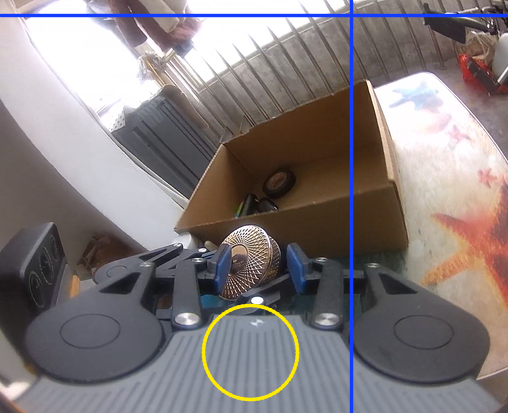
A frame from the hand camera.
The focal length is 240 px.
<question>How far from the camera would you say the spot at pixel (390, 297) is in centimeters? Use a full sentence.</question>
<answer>The spot at pixel (390, 297) appears at a camera distance of 6.2 centimetres.</answer>
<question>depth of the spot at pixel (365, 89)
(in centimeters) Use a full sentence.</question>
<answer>The camera sees the spot at pixel (365, 89) at a depth of 30.9 centimetres.</answer>
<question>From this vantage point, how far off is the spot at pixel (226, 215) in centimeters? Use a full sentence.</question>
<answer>The spot at pixel (226, 215) appears at a camera distance of 45.1 centimetres.</answer>
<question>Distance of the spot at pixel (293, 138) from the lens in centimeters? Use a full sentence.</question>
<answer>The spot at pixel (293, 138) lies at roughly 42.4 centimetres from the camera.</answer>
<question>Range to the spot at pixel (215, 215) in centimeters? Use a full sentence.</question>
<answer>The estimated depth of the spot at pixel (215, 215) from the camera is 42.9 centimetres.</answer>
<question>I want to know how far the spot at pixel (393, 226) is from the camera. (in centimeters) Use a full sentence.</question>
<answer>The depth of the spot at pixel (393, 226) is 20.6 centimetres.</answer>
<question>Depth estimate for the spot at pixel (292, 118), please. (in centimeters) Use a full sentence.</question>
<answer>Measured from the camera, the spot at pixel (292, 118) is 39.5 centimetres away.</answer>
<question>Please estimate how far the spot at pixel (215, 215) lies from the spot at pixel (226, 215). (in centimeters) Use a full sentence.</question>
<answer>The direct distance between the spot at pixel (215, 215) and the spot at pixel (226, 215) works out to 2.8 centimetres.</answer>
